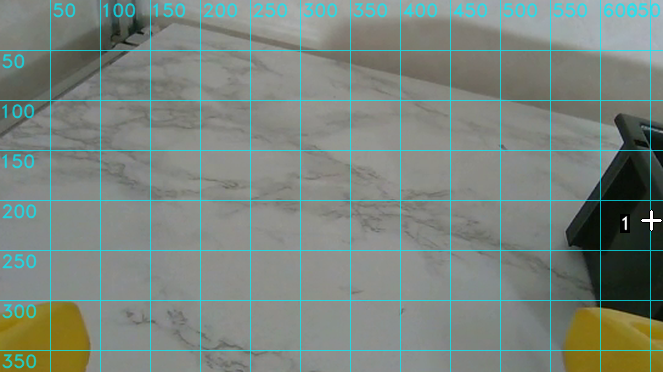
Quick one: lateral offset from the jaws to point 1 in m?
right by 0.154 m
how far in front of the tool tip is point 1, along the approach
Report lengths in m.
0.120 m
